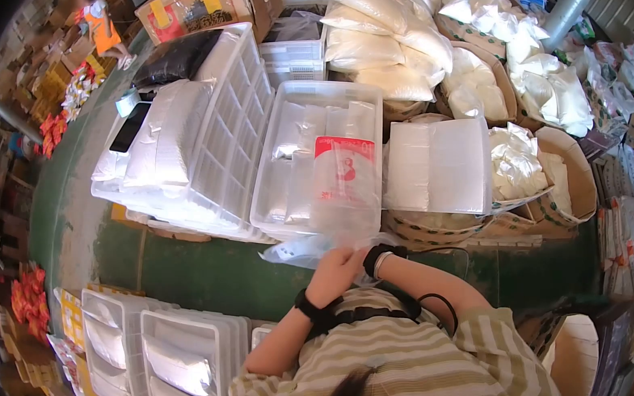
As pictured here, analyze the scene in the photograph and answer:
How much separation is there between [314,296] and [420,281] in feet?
0.580

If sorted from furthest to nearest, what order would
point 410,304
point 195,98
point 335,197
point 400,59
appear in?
1. point 400,59
2. point 335,197
3. point 195,98
4. point 410,304

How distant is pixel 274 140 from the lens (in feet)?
2.928

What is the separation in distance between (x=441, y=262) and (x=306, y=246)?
1.032 meters

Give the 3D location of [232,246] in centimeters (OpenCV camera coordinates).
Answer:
(-50.2, 27.7, 137.9)

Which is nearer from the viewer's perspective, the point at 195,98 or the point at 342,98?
the point at 195,98

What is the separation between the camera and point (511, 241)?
3.810 feet

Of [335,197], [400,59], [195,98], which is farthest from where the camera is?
[400,59]

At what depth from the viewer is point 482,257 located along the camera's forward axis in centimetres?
125.6

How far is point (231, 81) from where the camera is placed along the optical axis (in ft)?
1.932

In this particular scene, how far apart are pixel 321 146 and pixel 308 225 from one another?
0.878 feet

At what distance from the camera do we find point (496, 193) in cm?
78.0

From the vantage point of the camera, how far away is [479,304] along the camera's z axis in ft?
0.913

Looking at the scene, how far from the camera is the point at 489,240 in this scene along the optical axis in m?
1.147

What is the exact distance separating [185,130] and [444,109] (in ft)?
3.663

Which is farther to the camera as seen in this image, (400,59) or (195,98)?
(400,59)

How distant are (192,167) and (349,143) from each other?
531mm

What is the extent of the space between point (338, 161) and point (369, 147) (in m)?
0.136

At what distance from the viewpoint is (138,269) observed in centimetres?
142.0

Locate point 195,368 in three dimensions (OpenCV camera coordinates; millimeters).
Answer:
(-453, 595, 655)

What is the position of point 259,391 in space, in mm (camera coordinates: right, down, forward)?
(-82, 253, 248)

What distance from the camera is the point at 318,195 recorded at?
73.7 centimetres

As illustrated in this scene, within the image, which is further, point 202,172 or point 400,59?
point 400,59
